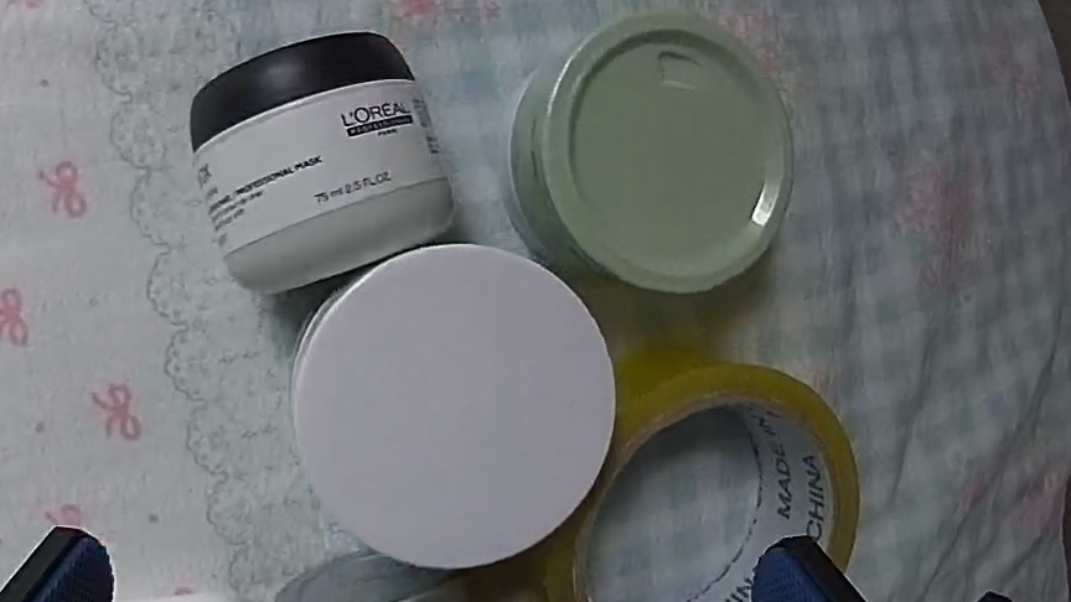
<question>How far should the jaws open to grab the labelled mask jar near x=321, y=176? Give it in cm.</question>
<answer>5.1 centimetres</answer>
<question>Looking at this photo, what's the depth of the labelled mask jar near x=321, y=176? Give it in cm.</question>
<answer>14.8 centimetres</answer>
